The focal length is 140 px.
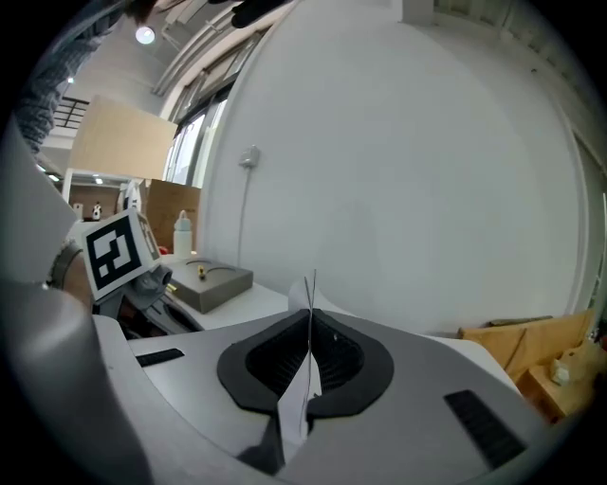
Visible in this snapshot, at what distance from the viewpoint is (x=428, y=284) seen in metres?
0.36

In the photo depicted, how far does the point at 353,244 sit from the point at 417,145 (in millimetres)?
393

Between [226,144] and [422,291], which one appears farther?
[226,144]

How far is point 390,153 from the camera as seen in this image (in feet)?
1.24

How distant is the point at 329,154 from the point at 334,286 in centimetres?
45.5

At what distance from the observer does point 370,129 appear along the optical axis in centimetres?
39.1

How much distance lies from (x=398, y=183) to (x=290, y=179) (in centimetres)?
37.2

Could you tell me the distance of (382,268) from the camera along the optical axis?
411 millimetres

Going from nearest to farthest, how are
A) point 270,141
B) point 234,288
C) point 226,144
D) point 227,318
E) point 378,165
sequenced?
point 227,318 → point 234,288 → point 378,165 → point 270,141 → point 226,144

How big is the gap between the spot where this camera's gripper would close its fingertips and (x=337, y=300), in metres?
0.40

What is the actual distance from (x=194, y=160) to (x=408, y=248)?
209.8 centimetres

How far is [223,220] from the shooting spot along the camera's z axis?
2.166 feet

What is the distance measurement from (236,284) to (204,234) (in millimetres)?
579

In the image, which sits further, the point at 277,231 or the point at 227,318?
the point at 277,231

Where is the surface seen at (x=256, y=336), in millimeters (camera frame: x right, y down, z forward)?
(-29, 53, 68)

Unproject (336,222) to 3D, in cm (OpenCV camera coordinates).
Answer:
(8.8, -6.3, 45.8)

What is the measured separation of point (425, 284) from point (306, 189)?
502 mm

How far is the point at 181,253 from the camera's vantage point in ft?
1.69

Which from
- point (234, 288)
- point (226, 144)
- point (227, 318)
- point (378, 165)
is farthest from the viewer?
point (226, 144)

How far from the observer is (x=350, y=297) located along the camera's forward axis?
1.471 feet

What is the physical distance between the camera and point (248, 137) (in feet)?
1.92

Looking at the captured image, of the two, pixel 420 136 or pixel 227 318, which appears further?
pixel 420 136

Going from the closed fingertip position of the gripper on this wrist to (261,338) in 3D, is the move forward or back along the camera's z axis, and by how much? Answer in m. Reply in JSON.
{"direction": "back", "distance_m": 0.040}

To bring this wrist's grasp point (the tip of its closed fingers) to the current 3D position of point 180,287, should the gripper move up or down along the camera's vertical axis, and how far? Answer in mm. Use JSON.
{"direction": "down", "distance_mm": 50}

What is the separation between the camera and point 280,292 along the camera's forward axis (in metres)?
0.55

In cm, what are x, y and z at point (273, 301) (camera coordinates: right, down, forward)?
(-9.0, 15.3, 34.2)

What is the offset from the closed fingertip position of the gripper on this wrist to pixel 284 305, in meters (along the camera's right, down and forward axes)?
(-0.054, 0.103, 0.222)
